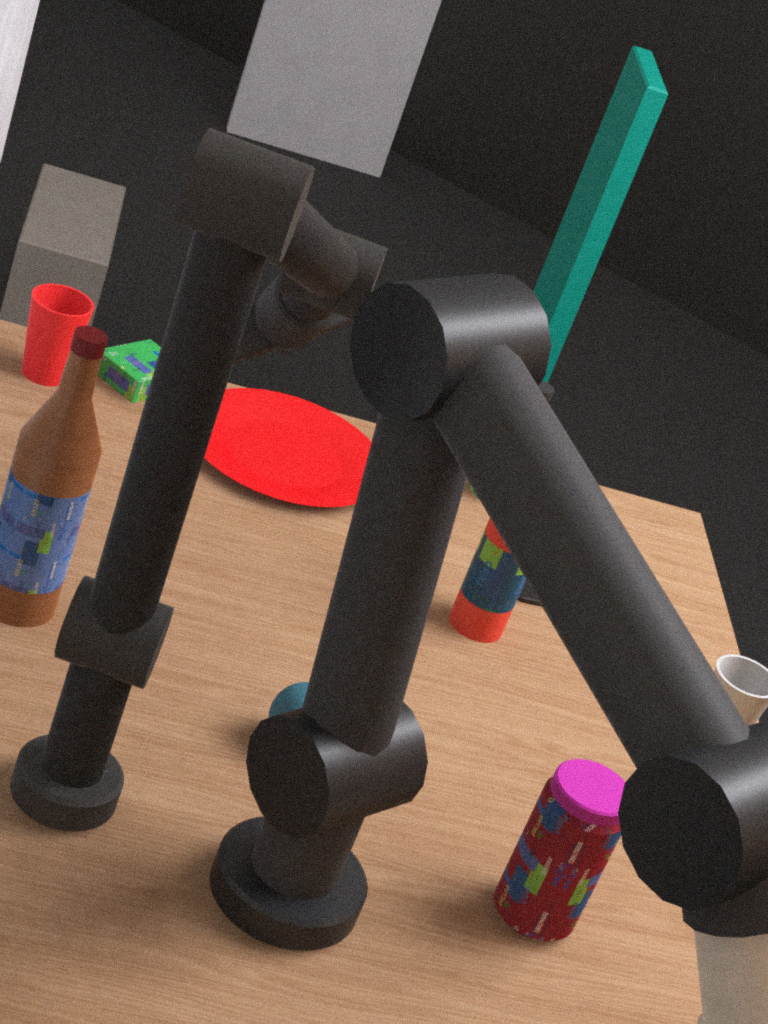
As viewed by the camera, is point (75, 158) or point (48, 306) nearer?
point (48, 306)

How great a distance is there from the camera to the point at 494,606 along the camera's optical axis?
83.48 inches

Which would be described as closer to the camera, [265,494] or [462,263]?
[265,494]

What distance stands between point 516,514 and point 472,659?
733mm

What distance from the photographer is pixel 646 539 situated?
2447 millimetres

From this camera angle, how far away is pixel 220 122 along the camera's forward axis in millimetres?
5563

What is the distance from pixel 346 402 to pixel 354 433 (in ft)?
6.74

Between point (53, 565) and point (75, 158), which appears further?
point (75, 158)

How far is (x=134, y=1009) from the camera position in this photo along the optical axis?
1.56 metres

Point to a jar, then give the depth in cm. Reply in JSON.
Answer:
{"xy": [561, 851], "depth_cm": 172.4}

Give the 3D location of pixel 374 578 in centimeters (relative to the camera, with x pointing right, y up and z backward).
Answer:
(-0.7, -5.0, -153.3)

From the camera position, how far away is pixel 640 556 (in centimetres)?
138.9

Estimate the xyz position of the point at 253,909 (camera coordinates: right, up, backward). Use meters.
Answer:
(-0.106, -0.323, -1.655)

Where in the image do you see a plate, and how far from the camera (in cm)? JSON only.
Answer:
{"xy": [288, 448], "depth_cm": 234.6}

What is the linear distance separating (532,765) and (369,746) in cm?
42.7

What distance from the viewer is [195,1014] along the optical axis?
5.187ft

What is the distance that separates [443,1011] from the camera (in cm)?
167.1

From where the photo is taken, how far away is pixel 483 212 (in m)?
5.63

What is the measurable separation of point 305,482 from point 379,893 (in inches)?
25.50
